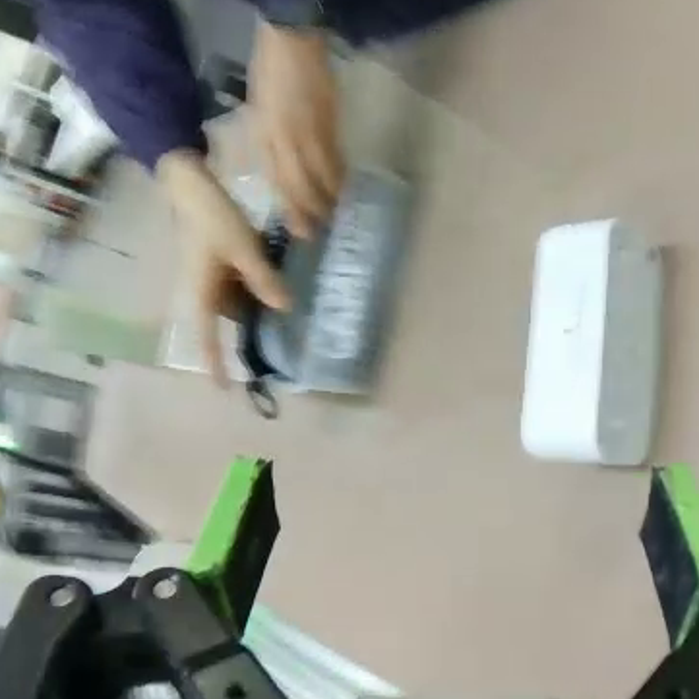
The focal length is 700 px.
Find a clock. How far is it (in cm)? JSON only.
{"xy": [591, 343], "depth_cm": 36.5}
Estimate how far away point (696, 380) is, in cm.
38.1
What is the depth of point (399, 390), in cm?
55.5
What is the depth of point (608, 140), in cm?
47.5
